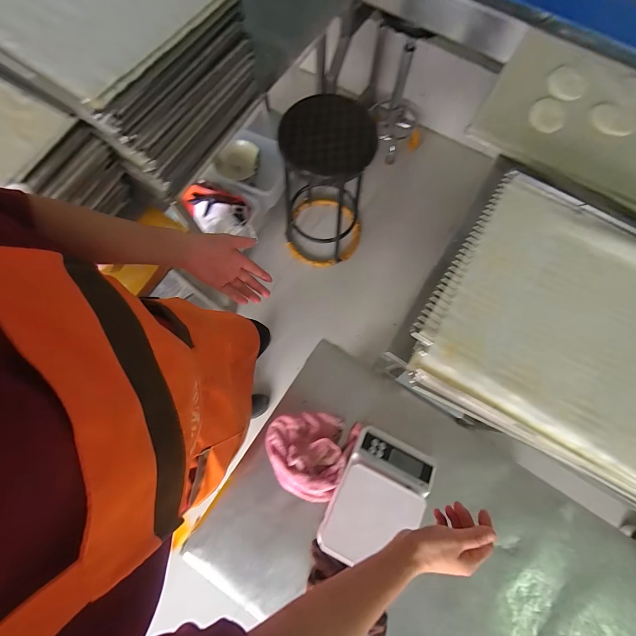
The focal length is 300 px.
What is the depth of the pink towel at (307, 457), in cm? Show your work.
Edges: (324, 412), (290, 493)
True size ≈ 17.0 cm
Size in pixels = √((324 − 290)² + (493 − 412)²) = 88 px
Distance from the camera = focal length × true size / size in pixels = 300 × 17.0 / 88 = 58.0 cm
